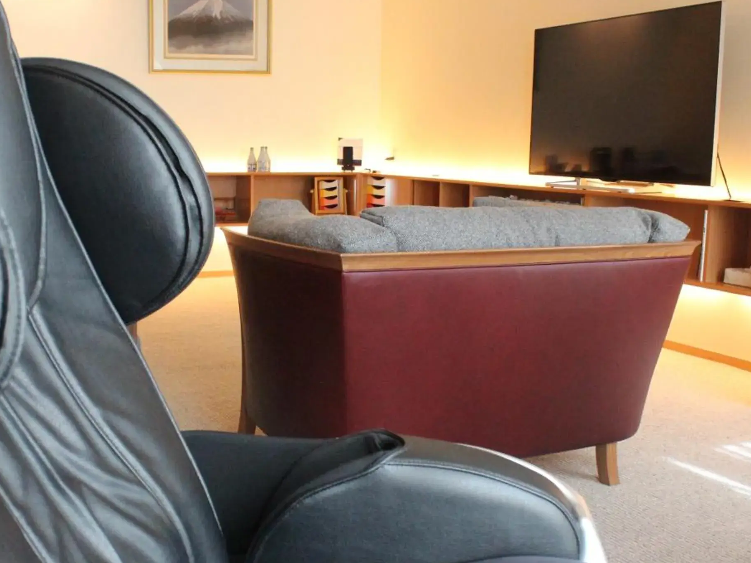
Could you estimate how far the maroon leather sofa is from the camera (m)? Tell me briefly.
Approximately 4.25 meters.

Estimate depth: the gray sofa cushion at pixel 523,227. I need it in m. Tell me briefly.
It's about 4.29 meters away.

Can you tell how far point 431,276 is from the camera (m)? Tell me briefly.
Point 431,276 sits about 4.15 meters away.

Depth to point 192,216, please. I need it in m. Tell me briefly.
2.61 meters from the camera.

